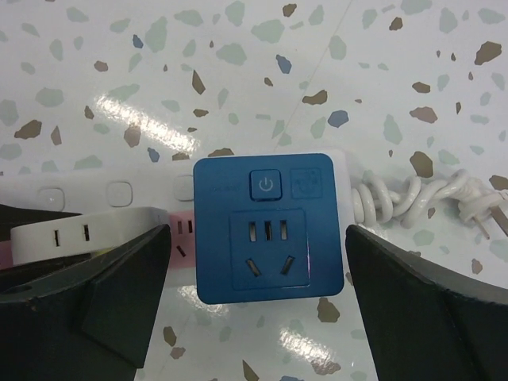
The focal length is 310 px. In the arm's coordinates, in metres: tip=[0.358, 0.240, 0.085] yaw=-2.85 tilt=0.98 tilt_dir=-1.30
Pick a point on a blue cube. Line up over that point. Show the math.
Blue cube: at (270, 226)
Spot straight below the gripper: (257, 232)
Error right in the image: about 0.005 m
Error up in the image: about 0.003 m
Image right, in the arm's axes = (cos(yaw), sin(yaw)) = (cos(-2.85), sin(-2.85)) = (-0.958, -0.287)
Image up, in the arm's axes = (-sin(yaw), cos(yaw)) = (0.287, -0.958)
Move = error right * image right + error up * image up = 0.005 * (-0.958, -0.287) + 0.003 * (0.287, -0.958) = (-0.004, -0.004) m
New position = tip + move = (0.358, 0.240) + (-0.004, -0.004) = (0.354, 0.236) m
Distance to move = sqrt((-0.004)^2 + (-0.004)^2) = 0.006 m
Lined up before moving (within 0.02 m)? 0.006 < 0.02, so yes
